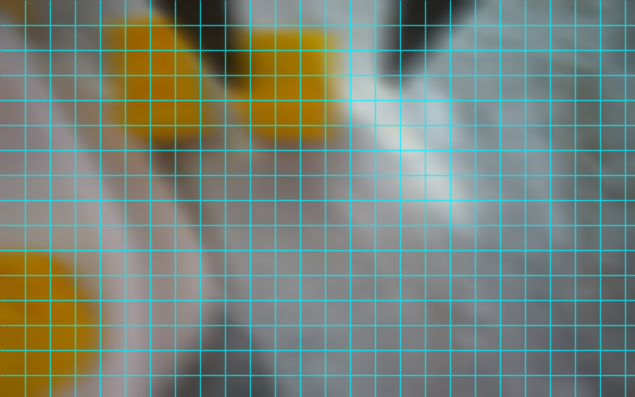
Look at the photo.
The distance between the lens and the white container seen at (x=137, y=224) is 50 mm.
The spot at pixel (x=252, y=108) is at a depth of 93 mm.
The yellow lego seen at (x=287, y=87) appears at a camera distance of 90 mm.
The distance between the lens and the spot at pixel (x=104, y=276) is 105 mm.
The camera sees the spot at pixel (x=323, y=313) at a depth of 107 mm.
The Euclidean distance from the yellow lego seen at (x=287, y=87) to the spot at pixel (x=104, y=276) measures 118 mm.
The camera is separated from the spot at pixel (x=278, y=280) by 109 mm.
